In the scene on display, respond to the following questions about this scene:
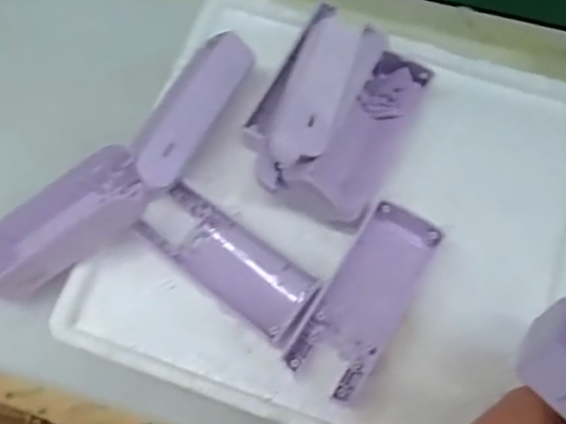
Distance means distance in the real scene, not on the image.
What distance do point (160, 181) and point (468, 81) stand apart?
202 mm

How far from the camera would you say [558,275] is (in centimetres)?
32.6

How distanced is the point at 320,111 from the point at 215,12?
0.147 m

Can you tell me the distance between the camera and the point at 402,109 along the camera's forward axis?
35.2 centimetres

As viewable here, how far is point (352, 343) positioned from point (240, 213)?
10.3 centimetres

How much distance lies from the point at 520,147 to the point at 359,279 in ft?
0.430

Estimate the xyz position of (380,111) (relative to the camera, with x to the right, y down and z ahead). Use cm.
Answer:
(6.0, -6.2, 35.0)

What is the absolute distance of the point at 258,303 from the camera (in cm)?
31.2

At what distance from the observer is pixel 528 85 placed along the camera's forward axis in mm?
360

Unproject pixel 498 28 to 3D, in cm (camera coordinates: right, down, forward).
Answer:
(15.0, -12.8, 39.5)

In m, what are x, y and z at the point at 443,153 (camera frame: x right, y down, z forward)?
(0.099, -0.036, 0.351)

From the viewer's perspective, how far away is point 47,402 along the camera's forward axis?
342 mm

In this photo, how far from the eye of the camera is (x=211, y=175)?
36.6cm

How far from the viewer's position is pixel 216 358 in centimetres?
32.4

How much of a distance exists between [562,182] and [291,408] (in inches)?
8.21

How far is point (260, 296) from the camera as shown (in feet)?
1.025

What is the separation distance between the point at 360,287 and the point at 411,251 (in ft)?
0.121

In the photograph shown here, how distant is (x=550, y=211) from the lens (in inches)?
13.31
